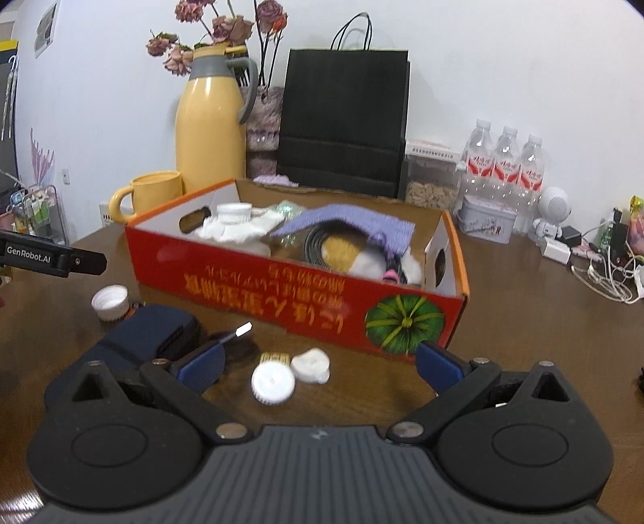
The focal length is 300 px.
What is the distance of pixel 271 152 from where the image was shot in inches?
24.37

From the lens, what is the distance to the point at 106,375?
69mm

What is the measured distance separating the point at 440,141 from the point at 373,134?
0.585 ft

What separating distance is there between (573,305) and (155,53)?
0.984 m

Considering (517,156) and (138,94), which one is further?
(138,94)

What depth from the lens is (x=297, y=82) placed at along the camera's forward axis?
1.737 feet

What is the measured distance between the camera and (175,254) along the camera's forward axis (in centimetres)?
25.3

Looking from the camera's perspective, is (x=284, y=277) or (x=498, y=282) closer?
(x=284, y=277)

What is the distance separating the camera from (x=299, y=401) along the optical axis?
19.3 cm

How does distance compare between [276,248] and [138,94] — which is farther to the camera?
[138,94]

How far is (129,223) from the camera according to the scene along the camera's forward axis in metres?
0.271

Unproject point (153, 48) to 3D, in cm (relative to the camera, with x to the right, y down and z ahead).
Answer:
(-40.4, -52.9, 48.9)

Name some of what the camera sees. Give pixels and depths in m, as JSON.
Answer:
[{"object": "glossy cardboard box", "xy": [281, 290], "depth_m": 0.233}, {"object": "ribbed white lid", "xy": [272, 384], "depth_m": 0.187}]

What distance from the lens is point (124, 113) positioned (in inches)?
32.37

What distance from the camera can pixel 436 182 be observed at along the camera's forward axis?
0.519 meters

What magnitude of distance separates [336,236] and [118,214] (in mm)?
376

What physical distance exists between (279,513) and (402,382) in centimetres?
19.7

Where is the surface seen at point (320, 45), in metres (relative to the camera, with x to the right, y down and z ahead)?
(-0.001, -0.525, 0.562)
